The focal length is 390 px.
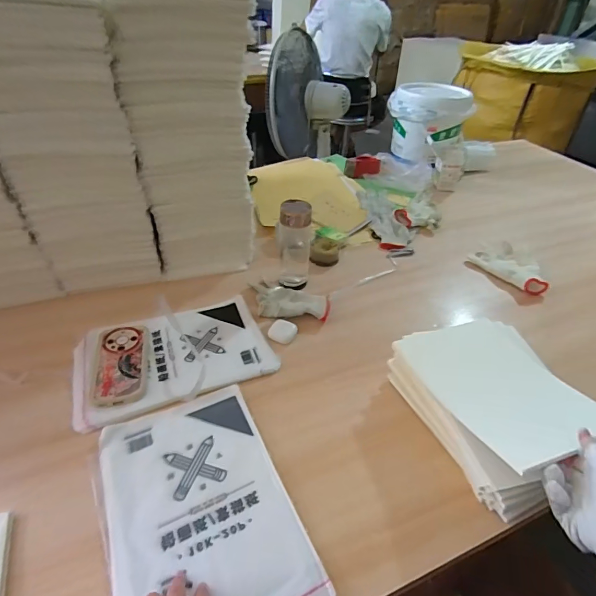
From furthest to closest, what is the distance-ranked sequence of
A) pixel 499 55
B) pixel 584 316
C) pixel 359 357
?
pixel 499 55, pixel 584 316, pixel 359 357

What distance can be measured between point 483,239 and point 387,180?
1.131ft

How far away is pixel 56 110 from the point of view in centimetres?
56.4

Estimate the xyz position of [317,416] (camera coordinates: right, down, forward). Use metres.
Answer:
(0.031, 0.188, 0.624)

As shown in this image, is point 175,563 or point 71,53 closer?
point 175,563

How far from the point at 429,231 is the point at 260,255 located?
1.494 feet

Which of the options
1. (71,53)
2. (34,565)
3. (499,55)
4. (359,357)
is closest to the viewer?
(34,565)

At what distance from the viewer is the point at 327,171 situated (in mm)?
1198

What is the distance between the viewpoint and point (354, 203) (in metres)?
1.127

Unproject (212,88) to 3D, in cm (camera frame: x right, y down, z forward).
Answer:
(-13.5, -33.0, 61.8)

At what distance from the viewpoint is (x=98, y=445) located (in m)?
0.569

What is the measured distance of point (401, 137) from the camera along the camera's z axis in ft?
4.140

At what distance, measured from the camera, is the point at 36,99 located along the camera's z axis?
54.6cm

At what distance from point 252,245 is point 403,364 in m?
0.451

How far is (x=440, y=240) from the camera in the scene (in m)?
1.014

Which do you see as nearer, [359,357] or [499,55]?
[359,357]

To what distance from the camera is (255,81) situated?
2.060 m

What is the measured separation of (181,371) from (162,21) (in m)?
0.522

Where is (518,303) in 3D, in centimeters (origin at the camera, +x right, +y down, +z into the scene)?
(47.2, 1.1, 83.6)

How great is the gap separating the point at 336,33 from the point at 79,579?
2255 mm

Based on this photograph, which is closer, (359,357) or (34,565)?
(34,565)

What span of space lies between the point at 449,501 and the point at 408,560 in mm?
100

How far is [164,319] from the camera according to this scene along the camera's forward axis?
29.34 inches
